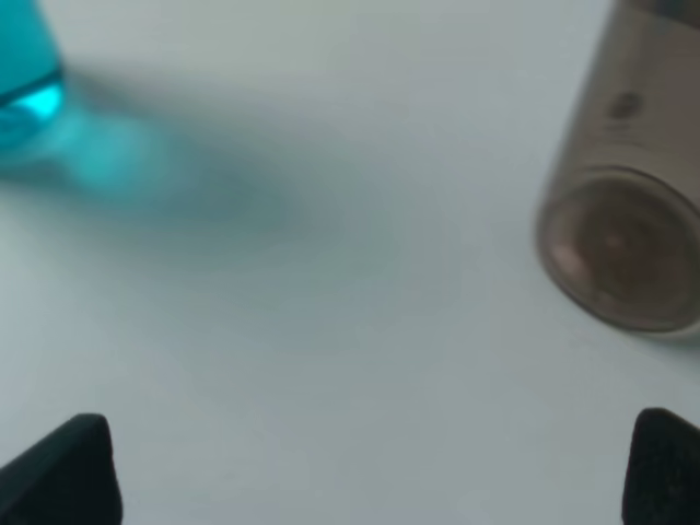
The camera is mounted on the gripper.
What is the direct line distance between the point at (359,287) and the point at (407,348) in cm?
=> 2.7
What is the direct line distance between the point at (19,222) and the point at (467,245) in cm?
=> 15.6
What is the direct line distance between the point at (443,47) and the point at (114,164) in cm?
=> 14.6
Less than 35 centimetres between the lens and the point at (82,324)?
=> yes
Which one is more in the foreground, the point at (443,47) or the point at (19,222)?
=> point at (19,222)
Is distance camera to the point at (114,164) smaller than 50 centimetres?
=> yes
